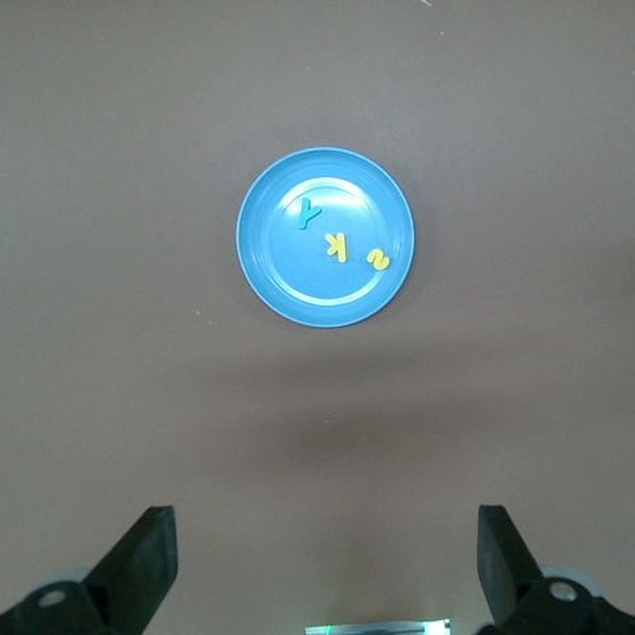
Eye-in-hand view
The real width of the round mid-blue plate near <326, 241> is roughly 20 cm.
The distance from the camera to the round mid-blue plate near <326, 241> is 59 cm.
